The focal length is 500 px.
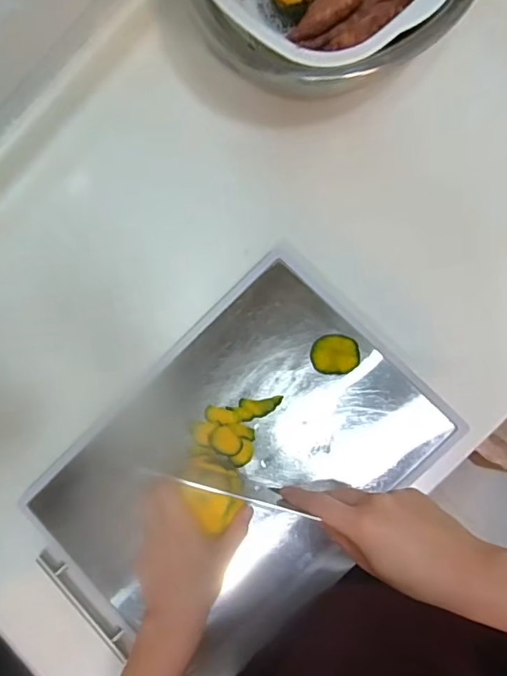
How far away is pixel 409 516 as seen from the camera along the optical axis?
1.151 feet

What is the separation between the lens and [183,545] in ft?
1.333

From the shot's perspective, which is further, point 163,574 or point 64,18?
point 64,18

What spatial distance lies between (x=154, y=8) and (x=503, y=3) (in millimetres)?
377

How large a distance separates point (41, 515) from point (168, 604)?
0.218 m

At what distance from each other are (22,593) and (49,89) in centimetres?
57.0

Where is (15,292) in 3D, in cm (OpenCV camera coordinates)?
(-30.6, -5.4, 62.3)

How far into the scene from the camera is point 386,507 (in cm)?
35.8

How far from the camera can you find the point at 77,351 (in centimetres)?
66.9

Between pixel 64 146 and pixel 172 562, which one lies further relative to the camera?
pixel 64 146

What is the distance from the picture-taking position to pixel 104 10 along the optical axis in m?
0.598

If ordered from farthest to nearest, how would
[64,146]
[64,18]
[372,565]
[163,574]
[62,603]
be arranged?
[64,146] → [64,18] → [62,603] → [163,574] → [372,565]

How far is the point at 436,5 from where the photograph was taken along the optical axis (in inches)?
21.31

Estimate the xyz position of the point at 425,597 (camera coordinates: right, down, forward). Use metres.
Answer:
(0.115, 0.179, 0.338)

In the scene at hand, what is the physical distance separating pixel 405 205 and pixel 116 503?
499 millimetres

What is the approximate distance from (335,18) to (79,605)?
66.6 centimetres

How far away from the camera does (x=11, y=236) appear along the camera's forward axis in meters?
0.617

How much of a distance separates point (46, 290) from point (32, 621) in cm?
40.9

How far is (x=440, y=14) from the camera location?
548mm

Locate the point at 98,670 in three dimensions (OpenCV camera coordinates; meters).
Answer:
(-0.166, 0.361, 0.473)

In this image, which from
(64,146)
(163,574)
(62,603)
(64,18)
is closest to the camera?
(163,574)

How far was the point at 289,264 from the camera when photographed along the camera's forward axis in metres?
0.584

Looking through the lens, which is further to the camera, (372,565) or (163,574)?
(163,574)
